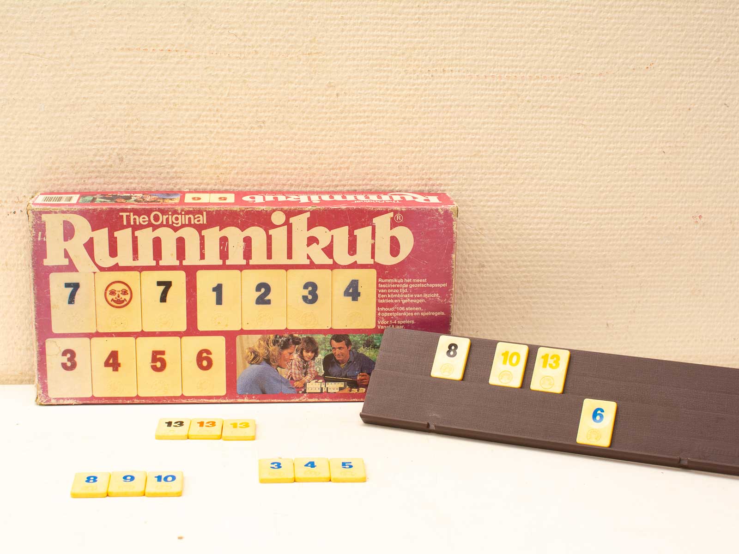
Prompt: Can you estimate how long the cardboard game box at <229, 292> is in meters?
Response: 0.350 m

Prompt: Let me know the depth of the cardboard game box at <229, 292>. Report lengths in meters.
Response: 0.822 m

